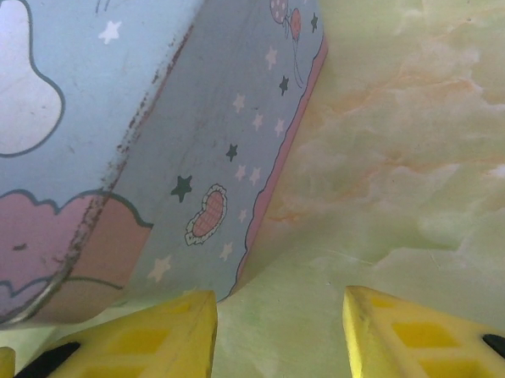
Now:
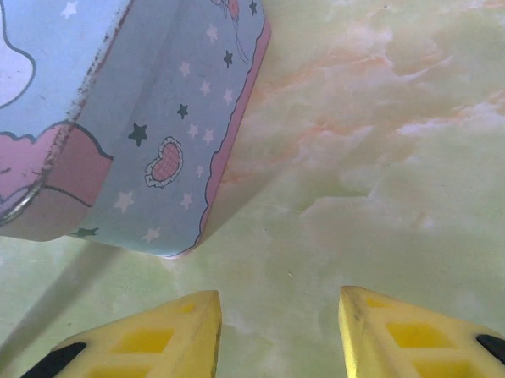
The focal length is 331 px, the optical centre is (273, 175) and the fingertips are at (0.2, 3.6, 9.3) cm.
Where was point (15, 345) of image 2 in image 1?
out of view
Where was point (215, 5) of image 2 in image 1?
[278, 24]
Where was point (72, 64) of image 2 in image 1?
[111, 109]
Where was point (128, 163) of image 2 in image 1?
[168, 224]
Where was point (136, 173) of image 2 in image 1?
[176, 234]
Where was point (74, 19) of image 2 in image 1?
[116, 47]
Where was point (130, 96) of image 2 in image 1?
[178, 146]
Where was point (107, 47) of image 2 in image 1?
[156, 90]
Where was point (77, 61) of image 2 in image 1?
[117, 105]
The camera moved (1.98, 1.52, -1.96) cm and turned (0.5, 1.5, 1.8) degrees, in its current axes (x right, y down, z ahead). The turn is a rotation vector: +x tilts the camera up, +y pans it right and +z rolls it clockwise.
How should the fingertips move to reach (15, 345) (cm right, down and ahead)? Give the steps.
Match in image 1: out of view, so can't triangulate
Depth by eye ≈ 14.3 cm
Right of the camera ≈ -11.3 cm
Down from the camera ≈ 7.5 cm
Offset = (right, down, depth) − fingertips = (-11.3, 7.5, 14.3) − (0.2, 3.6, 9.3) = (-11.5, 3.9, 5.0) cm
Between the fingers? no
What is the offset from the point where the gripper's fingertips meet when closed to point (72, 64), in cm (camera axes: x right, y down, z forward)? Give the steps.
Match in image 1: (111, 109)
Lens distortion: small
Without the rotation = (111, 109) rotated by (-0.5, -1.5, -1.8) degrees = (98, 116)
Disparity in y = 116 − 64 = 52 px
Pixels from centre = 116 − 175 = -59 px
Depth = (focal length × move down − pixels from centre × move ahead) ÷ disparity = (331 × 1.52 − (-59) × (-1.96)) ÷ 52 = (503.12 − 115.64) ÷ 52 = 387.48 ÷ 52 = 7.5 cm
Right of the camera = (x − centre x) × depth ÷ focal length = (72 − 273) × 7.5 ÷ 331 = -4.6 cm
Down from the camera = (y − centre y) × depth ÷ focal length = (64 − 175) × 7.5 ÷ 331 = -2.5 cm
Offset = (right, down, depth) − fingertips = (-4.6, -2.5, 7.5) − (0.2, 3.6, 9.3) = (-4.8, -6.1, -1.8) cm
Between the fingers? no
